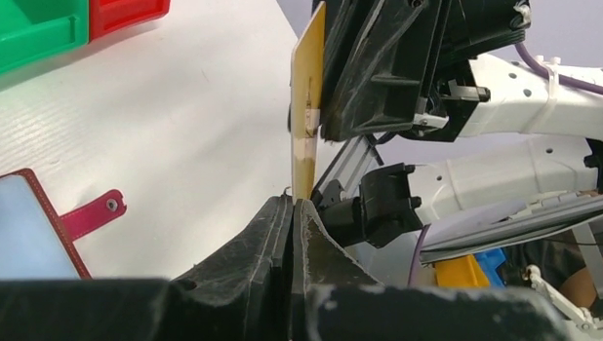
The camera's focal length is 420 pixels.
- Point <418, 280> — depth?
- 83.3 centimeters.
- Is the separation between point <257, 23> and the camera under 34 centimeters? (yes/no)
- No.
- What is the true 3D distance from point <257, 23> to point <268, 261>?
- 64.2 centimeters.
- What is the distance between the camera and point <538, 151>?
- 45.5 centimeters.
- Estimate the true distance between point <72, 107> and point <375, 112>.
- 27.5 centimeters.
